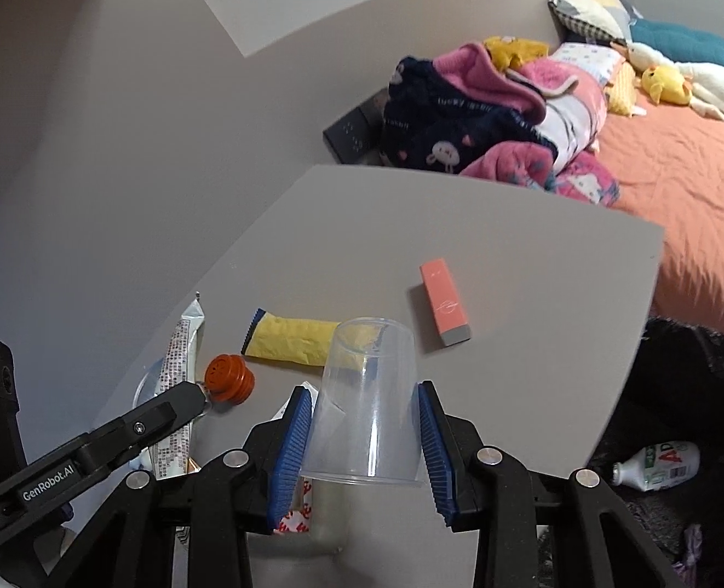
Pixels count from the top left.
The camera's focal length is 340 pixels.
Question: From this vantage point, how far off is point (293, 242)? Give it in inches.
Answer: 15.7

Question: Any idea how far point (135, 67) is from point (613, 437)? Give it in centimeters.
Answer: 77.4

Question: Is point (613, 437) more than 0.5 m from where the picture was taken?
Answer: No.

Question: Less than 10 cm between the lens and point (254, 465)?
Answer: Yes.

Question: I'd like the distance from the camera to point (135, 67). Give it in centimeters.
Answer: 28.3

